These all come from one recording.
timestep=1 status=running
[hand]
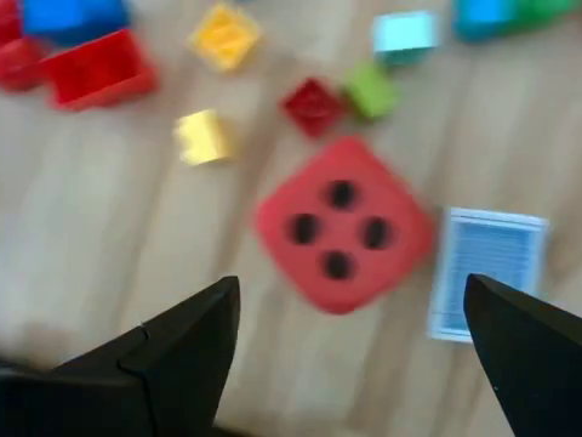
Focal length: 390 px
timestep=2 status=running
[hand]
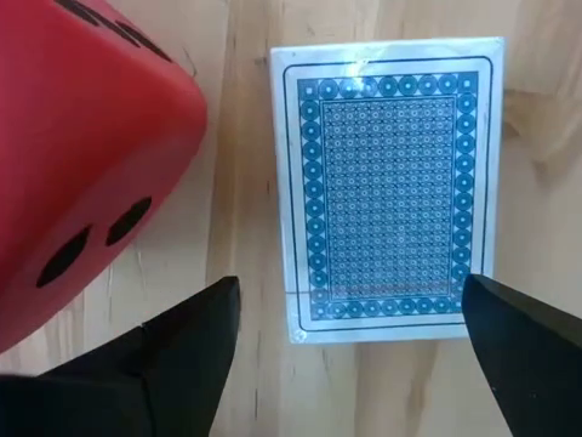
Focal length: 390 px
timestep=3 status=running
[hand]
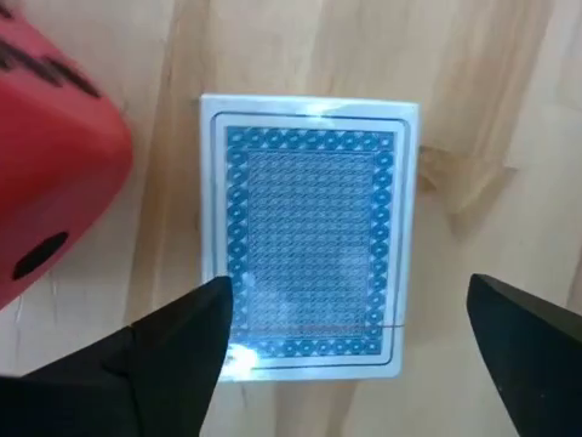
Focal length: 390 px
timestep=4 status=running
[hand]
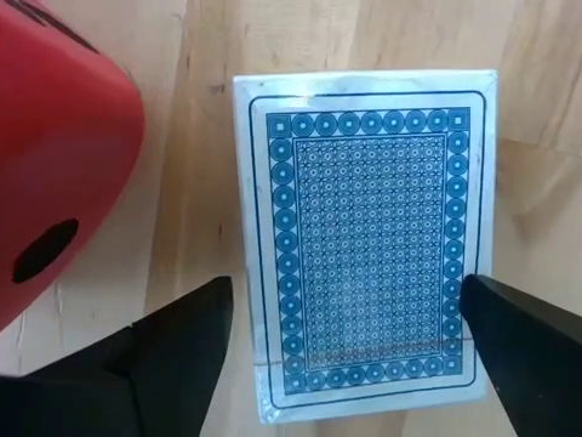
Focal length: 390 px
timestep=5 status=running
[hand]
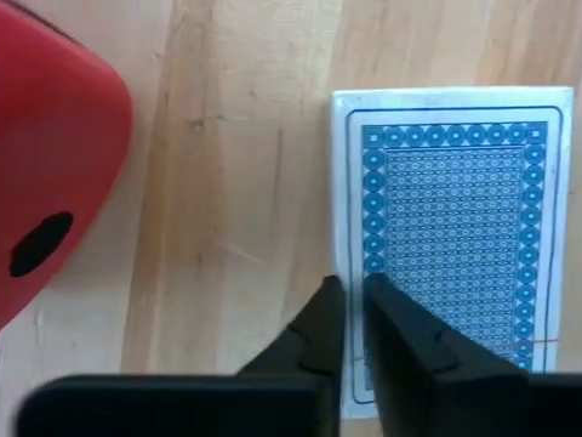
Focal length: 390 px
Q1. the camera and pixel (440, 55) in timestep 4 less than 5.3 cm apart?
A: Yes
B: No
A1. B: No

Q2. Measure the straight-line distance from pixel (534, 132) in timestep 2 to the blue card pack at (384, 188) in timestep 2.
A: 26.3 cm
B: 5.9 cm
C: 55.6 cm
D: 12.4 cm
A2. B: 5.9 cm

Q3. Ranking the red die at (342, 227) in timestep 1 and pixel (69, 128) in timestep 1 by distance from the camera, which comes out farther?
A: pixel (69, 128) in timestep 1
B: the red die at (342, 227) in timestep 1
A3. A: pixel (69, 128) in timestep 1

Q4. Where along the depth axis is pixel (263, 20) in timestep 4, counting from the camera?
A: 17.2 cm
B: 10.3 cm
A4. B: 10.3 cm

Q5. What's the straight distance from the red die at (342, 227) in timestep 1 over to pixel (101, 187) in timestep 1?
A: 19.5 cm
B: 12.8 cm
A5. A: 19.5 cm

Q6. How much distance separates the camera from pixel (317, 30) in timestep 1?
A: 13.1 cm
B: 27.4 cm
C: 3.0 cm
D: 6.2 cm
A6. B: 27.4 cm

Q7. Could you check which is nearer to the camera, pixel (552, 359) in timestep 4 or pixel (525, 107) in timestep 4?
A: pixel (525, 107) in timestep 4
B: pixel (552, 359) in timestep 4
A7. B: pixel (552, 359) in timestep 4

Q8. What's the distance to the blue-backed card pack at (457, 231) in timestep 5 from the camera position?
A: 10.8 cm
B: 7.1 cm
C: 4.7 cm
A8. A: 10.8 cm

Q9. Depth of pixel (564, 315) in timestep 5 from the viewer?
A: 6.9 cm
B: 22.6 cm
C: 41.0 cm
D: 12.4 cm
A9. D: 12.4 cm

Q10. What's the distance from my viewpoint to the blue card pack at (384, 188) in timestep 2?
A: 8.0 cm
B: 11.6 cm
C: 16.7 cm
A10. B: 11.6 cm

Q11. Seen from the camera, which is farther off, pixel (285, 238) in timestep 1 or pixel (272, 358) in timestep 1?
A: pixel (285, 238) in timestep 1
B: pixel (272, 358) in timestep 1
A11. B: pixel (272, 358) in timestep 1

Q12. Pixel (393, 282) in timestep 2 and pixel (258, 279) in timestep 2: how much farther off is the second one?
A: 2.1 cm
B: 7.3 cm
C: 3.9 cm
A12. A: 2.1 cm

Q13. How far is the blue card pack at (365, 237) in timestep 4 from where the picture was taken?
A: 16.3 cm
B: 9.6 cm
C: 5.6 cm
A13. B: 9.6 cm

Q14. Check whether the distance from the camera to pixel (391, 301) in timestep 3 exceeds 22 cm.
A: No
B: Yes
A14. A: No

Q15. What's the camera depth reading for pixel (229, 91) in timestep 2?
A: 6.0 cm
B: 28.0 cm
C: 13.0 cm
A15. C: 13.0 cm

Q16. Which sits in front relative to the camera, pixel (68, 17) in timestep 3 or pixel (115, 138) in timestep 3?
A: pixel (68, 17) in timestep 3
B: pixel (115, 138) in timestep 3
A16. B: pixel (115, 138) in timestep 3

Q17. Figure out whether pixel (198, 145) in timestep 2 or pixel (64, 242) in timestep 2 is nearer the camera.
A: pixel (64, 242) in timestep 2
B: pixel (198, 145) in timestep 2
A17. A: pixel (64, 242) in timestep 2

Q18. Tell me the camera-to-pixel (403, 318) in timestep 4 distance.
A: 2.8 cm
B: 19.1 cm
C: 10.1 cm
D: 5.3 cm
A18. C: 10.1 cm

